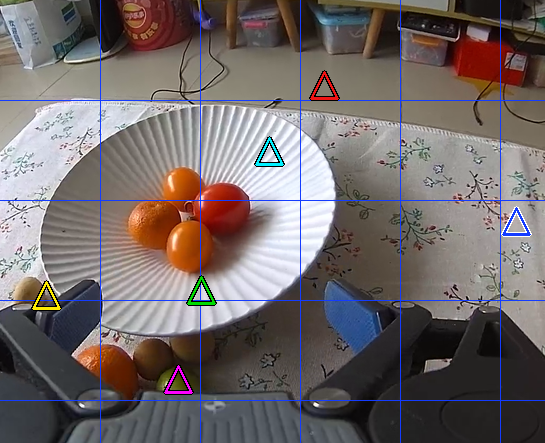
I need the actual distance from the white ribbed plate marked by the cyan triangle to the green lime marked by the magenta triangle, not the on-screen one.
Estimated: 18.0 cm.
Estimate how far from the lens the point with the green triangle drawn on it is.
Maybe 23.2 cm.
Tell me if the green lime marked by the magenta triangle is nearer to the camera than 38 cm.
Yes
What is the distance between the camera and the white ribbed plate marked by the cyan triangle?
Roughly 29.9 cm from the viewpoint.
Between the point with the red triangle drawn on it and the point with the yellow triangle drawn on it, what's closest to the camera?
The point with the yellow triangle drawn on it sits closer.
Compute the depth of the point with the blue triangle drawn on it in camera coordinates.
It's 27.6 cm away.
